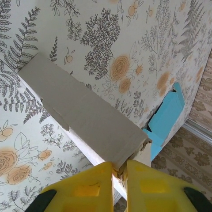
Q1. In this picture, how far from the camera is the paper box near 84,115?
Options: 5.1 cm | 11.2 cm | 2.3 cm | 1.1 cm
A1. 11.2 cm

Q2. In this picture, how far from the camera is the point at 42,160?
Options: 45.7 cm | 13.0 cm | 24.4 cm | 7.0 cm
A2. 24.4 cm

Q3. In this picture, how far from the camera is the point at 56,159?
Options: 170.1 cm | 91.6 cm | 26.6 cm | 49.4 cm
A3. 26.6 cm

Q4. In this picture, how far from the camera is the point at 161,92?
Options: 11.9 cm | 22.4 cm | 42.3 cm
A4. 42.3 cm

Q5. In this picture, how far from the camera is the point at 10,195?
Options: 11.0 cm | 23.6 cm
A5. 23.6 cm

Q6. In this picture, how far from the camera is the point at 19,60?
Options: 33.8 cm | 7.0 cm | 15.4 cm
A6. 15.4 cm

